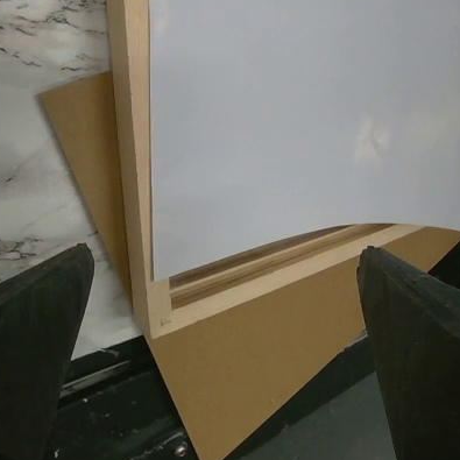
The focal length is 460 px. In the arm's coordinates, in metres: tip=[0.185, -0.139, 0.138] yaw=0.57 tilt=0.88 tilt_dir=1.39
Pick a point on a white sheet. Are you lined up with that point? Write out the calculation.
White sheet: at (345, 62)
Spot straight below the gripper: (87, 188)
Gap right in the image ≈ 0.167 m
Gap up in the image ≈ 0.064 m
Image right, in the arm's axes = (cos(yaw), sin(yaw)) = (cos(0.57), sin(0.57)) = (0.842, 0.540)
Image up, in the arm's axes = (-sin(yaw), cos(yaw)) = (-0.540, 0.842)
Move = gap right × image right + gap up × image up = 0.167 × (0.842, 0.540) + 0.064 × (-0.540, 0.842) = (0.106, 0.144) m
Target = tip + move = (0.185, -0.139) + (0.106, 0.144) = (0.291, 0.005) m
Distance to move = √(0.106² + 0.144²) = 0.179 m
Lined up (within 0.02 m)? 0.179 ≥ 0.02, so no
